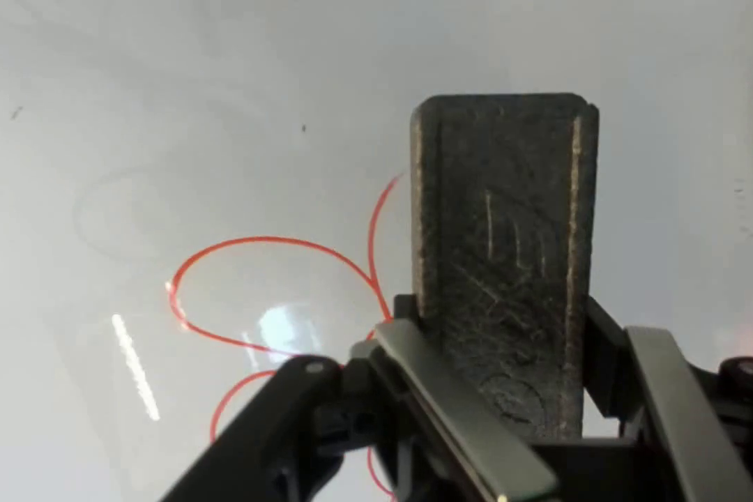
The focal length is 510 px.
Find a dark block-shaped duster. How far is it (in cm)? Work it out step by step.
Pixel: (504, 210)
Edges: (413, 266), (590, 266)
Size in the image = 590 - 413 = 177 px
Actual size ~ 4.9 cm
Depth = focal length * actual size / size in the image = 510 * 4.9 / 177 = 14.1 cm
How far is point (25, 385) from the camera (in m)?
0.23
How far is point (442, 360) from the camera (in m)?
0.11
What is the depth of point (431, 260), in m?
0.14
